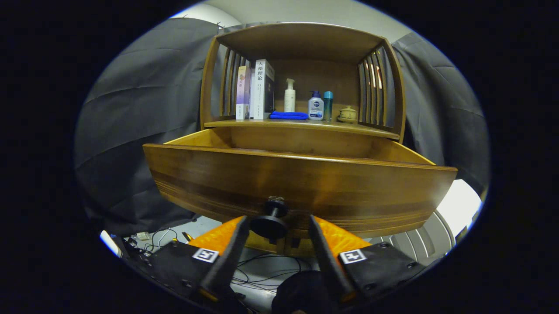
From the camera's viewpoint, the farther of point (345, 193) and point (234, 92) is point (234, 92).
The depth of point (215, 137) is 38.9 centimeters.
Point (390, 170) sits 11.7 centimeters from the camera.
